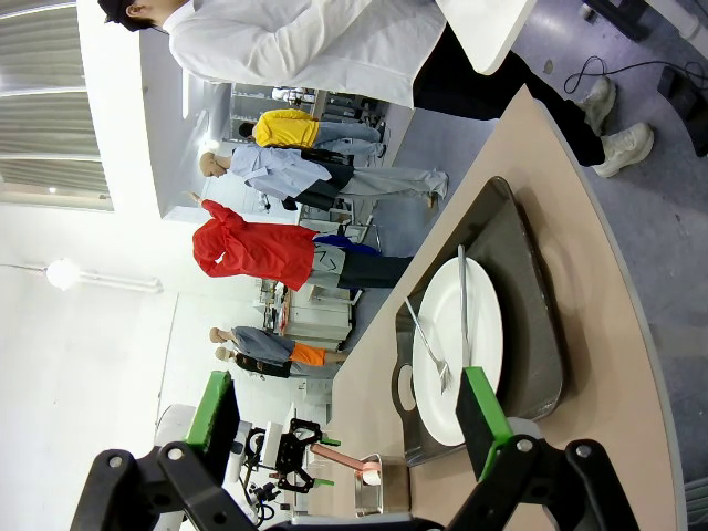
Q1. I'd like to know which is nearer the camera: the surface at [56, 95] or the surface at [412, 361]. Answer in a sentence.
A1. The surface at [412, 361] is in front.

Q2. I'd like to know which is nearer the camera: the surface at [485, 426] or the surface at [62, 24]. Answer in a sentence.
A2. The surface at [485, 426] is in front.

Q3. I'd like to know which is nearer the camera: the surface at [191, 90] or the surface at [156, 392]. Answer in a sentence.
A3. The surface at [191, 90] is in front.

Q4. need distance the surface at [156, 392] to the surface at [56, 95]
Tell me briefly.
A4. approx 12.4 ft

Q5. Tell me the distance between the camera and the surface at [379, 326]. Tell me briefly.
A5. Roughly 3.1 ft from the viewpoint.

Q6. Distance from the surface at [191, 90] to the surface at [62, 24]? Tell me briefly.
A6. Approximately 5.3 ft.

